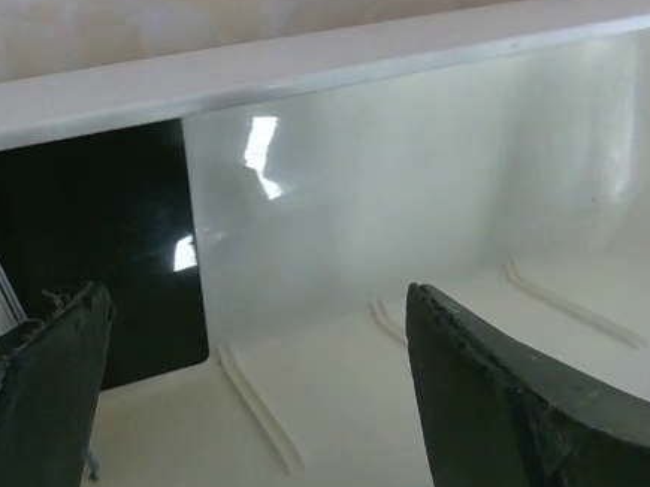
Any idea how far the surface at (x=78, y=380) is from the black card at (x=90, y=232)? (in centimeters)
approx. 6cm
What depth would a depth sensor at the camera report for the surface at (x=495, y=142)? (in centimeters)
approx. 23cm
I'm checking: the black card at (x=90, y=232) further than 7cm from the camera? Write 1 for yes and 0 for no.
1
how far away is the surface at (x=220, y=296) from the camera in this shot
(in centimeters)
approx. 20cm
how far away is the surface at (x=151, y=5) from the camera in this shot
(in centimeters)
approx. 16cm
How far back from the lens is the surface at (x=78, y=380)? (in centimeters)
approx. 12cm
